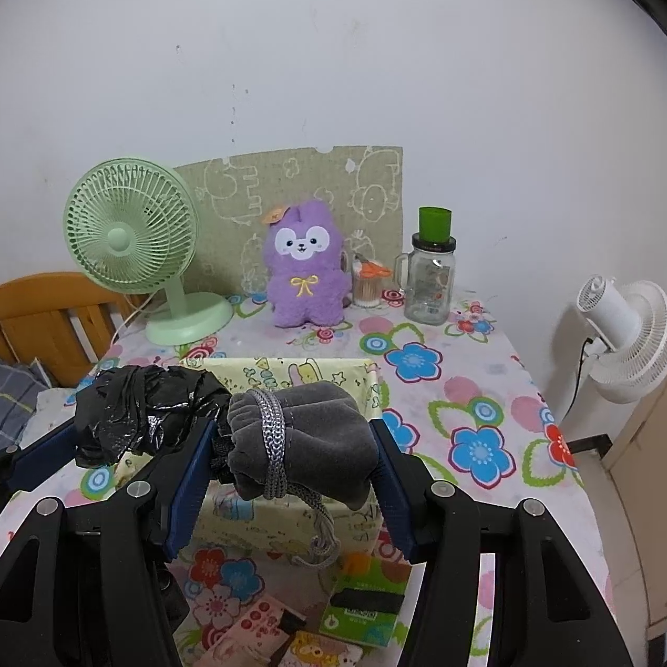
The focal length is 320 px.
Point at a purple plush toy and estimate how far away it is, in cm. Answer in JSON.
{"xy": [308, 286], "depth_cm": 50.6}
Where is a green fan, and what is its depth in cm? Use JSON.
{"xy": [130, 222], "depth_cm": 37.5}
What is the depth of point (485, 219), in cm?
52.0
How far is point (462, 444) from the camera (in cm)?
30.5
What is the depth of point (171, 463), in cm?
8.7
